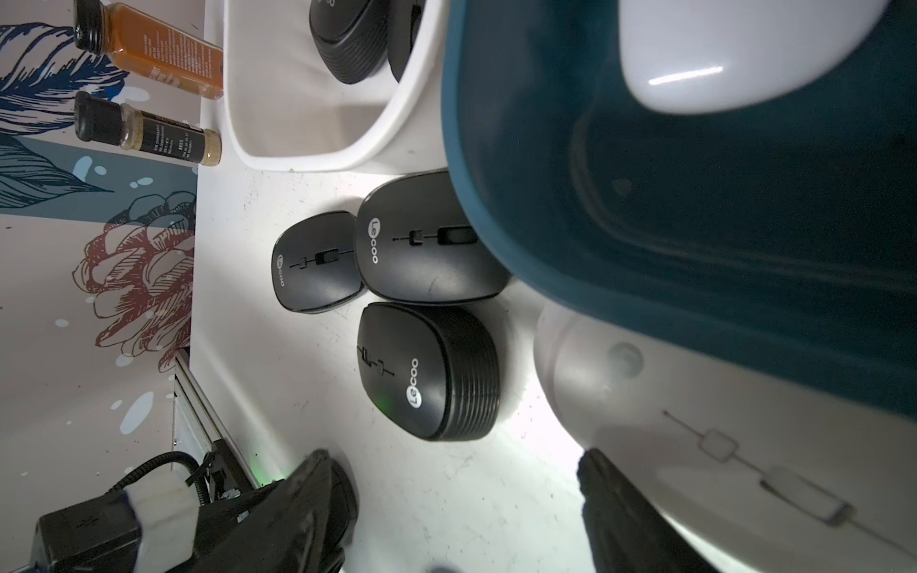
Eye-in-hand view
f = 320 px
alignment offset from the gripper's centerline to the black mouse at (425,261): 1.4 cm to the left and 3.2 cm up.
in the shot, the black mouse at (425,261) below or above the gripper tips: Above.
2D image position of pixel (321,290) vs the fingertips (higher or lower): Higher.
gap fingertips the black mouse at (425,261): 7.7 cm.
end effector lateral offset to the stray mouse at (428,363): 1.3 cm to the left.
